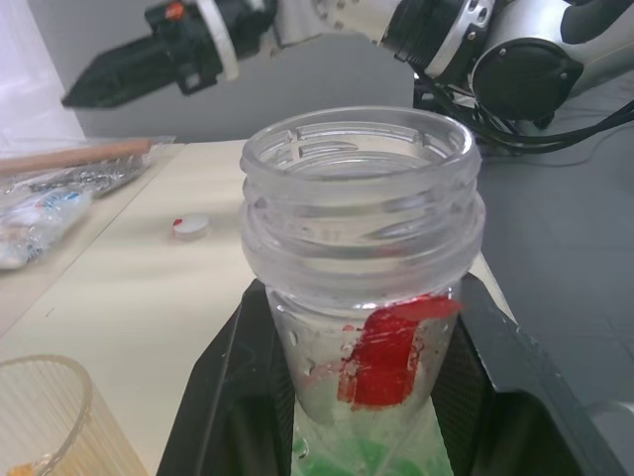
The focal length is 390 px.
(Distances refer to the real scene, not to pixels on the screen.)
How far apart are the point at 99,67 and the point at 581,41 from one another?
30.6 centimetres

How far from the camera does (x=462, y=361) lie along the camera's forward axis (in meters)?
0.060

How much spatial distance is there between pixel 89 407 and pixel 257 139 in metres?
0.132

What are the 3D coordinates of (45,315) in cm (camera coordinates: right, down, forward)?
(-22.6, 6.7, 32.4)

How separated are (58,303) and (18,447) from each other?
0.201 m

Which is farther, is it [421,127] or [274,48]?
[274,48]

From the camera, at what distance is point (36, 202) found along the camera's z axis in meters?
0.390

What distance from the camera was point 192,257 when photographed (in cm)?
37.4

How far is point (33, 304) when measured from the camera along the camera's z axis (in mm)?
335

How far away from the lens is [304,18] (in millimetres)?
265

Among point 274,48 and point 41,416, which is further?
point 274,48

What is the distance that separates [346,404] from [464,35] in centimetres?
25.8

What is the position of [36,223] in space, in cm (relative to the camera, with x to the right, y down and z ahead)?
(-26.6, -1.2, 36.8)

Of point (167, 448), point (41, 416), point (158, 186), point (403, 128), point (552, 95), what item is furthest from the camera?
point (158, 186)

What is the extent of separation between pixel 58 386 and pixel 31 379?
1.3cm

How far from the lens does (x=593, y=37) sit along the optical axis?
23.3 centimetres

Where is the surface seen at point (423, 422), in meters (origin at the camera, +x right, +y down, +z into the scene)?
(0.020, 0.035, 0.072)

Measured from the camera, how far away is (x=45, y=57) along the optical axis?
28.18 inches

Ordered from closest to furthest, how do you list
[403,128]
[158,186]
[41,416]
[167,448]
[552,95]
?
[167,448] → [403,128] → [41,416] → [552,95] → [158,186]

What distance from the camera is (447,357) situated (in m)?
0.066

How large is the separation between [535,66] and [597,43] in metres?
0.035

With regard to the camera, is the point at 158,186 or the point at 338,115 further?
the point at 158,186

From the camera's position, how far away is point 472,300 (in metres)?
0.067
